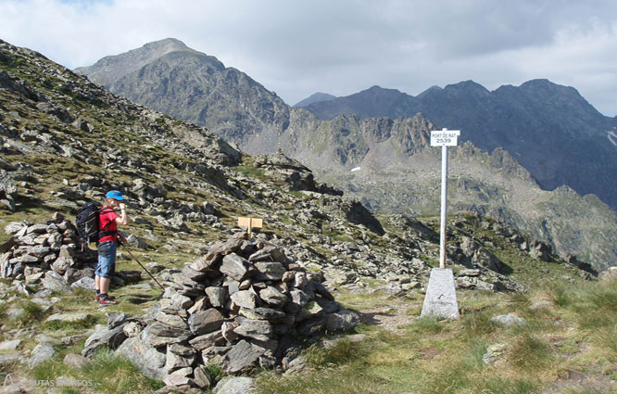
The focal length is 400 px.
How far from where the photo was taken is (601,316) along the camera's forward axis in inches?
338

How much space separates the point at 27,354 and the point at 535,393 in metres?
9.98

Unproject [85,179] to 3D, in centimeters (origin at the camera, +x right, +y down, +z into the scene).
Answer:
(-1562, -123, 2786)

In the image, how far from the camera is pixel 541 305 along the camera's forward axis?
10789 millimetres

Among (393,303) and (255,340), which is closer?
(255,340)

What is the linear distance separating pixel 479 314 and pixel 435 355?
7.57 ft

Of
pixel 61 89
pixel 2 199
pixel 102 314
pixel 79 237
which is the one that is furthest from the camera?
pixel 61 89

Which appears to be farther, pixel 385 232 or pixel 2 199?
pixel 385 232

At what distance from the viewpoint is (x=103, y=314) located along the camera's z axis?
10.7m

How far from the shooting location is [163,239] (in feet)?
71.1

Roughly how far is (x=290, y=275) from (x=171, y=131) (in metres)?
74.7

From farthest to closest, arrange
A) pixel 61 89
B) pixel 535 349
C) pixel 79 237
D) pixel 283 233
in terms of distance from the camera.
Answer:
1. pixel 61 89
2. pixel 283 233
3. pixel 79 237
4. pixel 535 349

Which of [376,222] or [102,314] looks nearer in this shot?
[102,314]

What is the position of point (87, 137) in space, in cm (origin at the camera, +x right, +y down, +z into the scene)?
(-2521, -676, 4534)

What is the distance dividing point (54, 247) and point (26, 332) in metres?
4.05

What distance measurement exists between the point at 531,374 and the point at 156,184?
3228cm

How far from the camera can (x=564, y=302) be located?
422 inches

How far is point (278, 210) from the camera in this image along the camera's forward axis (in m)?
50.6

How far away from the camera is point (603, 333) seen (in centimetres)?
768

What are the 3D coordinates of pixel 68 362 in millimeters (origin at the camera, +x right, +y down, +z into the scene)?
(-4995, 3426, 8258)

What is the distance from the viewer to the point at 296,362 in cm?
848

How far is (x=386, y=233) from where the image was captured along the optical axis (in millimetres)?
68750

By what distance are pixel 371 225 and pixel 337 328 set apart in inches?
2296
